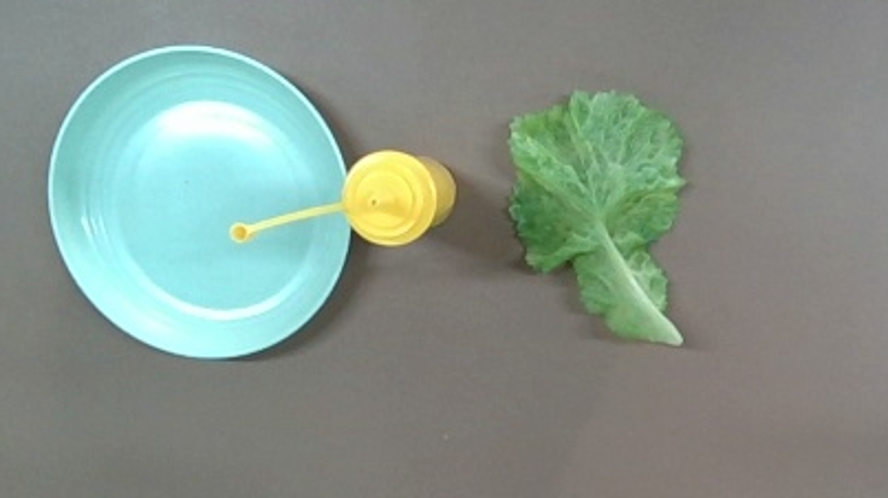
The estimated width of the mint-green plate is 17.5 cm.
